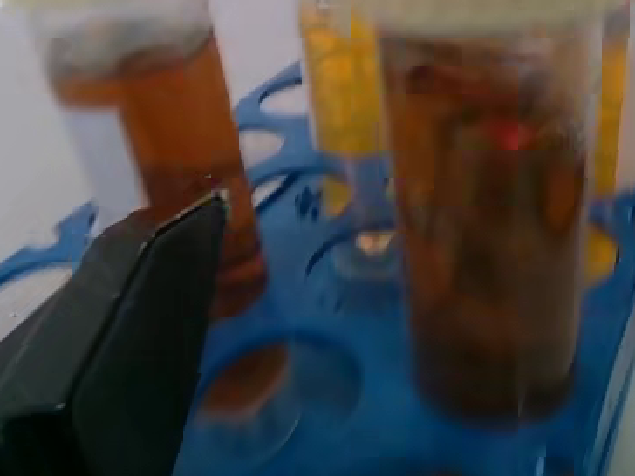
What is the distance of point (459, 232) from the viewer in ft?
0.300

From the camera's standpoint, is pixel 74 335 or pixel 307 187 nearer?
pixel 74 335

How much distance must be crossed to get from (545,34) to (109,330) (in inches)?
2.18

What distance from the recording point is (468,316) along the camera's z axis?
10.1 centimetres

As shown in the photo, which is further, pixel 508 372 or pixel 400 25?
pixel 508 372

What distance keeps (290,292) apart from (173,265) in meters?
0.070

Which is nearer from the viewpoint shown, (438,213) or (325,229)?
(438,213)

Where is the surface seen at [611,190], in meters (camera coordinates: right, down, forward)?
(0.070, -0.011, 0.156)

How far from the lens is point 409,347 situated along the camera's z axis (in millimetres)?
126

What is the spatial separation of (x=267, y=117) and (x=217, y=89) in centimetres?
9.3

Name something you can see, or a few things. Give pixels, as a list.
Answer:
- cream-capped tube [485, 136]

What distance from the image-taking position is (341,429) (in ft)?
0.392

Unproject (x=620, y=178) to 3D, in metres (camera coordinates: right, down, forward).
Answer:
(0.072, -0.014, 0.155)

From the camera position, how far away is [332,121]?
0.618 feet

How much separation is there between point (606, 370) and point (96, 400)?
0.276ft

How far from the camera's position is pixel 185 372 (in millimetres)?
88

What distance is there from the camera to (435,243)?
0.097 m

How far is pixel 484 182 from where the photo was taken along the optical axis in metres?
0.084
